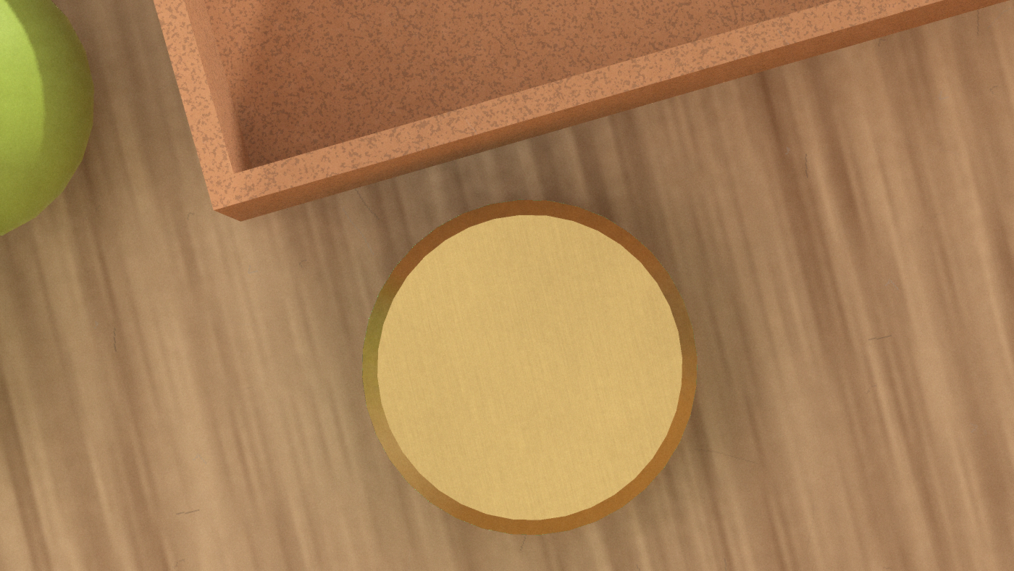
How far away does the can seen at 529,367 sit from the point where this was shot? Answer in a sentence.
The camera is separated from the can seen at 529,367 by 76.9 cm.
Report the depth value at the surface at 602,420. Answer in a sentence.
By my estimate, the surface at 602,420 is 76.8 cm from the camera.
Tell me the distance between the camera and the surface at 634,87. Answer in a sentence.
Looking through the camera, the surface at 634,87 is about 73.0 cm away.
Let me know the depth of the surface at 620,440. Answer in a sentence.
The distance from the camera to the surface at 620,440 is 76.8 cm.
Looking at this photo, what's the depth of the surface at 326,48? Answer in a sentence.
By my estimate, the surface at 326,48 is 80.2 cm from the camera.
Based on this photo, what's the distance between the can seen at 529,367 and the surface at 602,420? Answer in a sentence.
The direct distance between the can seen at 529,367 and the surface at 602,420 works out to 2.3 cm.
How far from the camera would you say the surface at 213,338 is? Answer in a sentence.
The z-distance from the camera to the surface at 213,338 is 80.4 cm.
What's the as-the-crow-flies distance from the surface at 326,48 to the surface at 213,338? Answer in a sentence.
distance from the surface at 326,48 to the surface at 213,338 is roughly 8.2 cm
